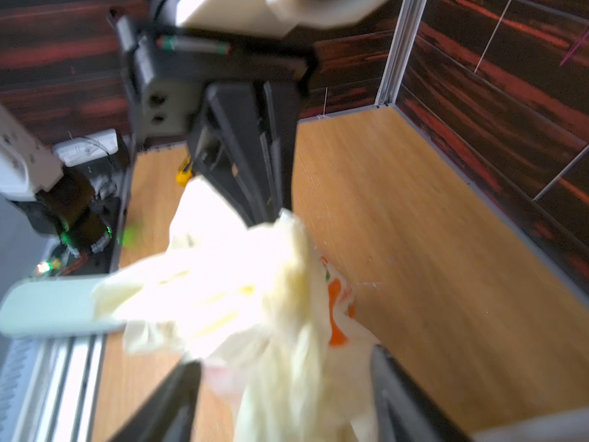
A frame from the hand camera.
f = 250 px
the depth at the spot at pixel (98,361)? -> Around 33.6 cm.
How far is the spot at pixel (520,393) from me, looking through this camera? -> Around 32.5 cm.
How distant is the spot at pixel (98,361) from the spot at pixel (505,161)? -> Around 75.0 cm.
